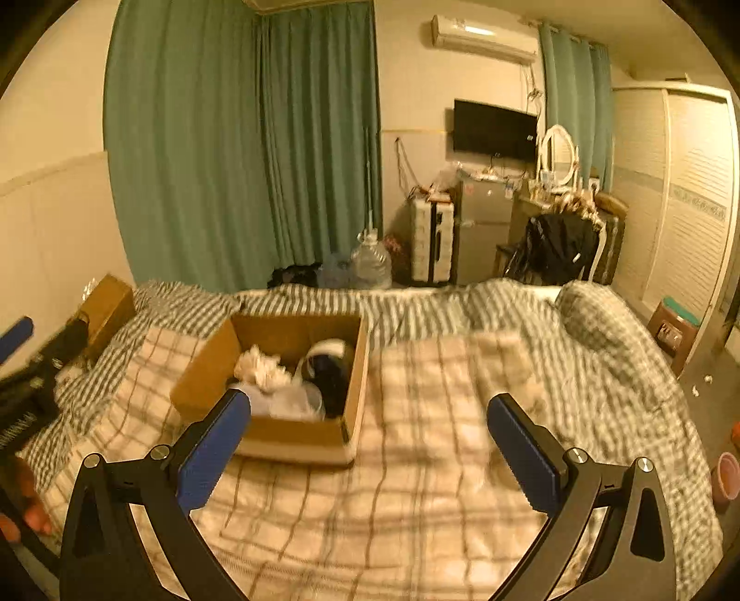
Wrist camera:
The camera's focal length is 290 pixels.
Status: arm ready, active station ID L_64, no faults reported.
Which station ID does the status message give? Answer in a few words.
L_64
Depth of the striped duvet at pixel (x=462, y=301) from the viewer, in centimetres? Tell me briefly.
Somewhere near 55cm.
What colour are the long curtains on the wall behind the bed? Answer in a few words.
Green, slightly bluish
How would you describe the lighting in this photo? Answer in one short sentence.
The room is lit by a warm, yellowish indoor light.
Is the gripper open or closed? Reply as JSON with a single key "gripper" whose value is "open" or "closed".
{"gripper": "open"}
